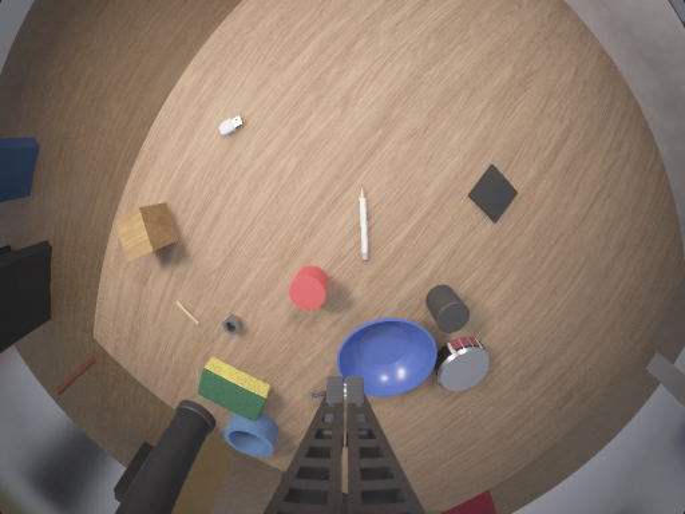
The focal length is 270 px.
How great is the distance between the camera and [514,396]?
15.30 inches

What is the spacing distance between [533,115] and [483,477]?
852 mm

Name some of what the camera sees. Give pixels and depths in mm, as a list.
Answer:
- cylinder (309, 288): 293 mm
- USB stick (230, 125): 273 mm
- can (462, 364): 323 mm
- bowl (388, 356): 357 mm
- nut (230, 327): 354 mm
- tile (493, 193): 287 mm

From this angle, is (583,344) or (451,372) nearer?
(451,372)

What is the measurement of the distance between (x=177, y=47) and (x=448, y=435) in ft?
5.340

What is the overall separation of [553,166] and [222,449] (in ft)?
4.922

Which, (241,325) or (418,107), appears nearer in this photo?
(418,107)

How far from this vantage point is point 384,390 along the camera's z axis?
34.1cm

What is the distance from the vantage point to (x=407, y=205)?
302mm

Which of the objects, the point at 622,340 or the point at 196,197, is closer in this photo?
the point at 196,197

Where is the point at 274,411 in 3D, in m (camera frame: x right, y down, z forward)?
(-0.120, 0.275, 0.408)

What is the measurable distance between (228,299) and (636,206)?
2.427ft

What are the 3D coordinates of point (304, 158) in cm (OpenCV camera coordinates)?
(-4.4, -11.4, 29.1)

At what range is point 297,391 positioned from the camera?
0.389m

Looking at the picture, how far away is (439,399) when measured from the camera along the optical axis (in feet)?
1.270

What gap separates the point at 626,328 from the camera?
0.346 metres

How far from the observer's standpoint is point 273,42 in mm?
248

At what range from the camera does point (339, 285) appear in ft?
1.094
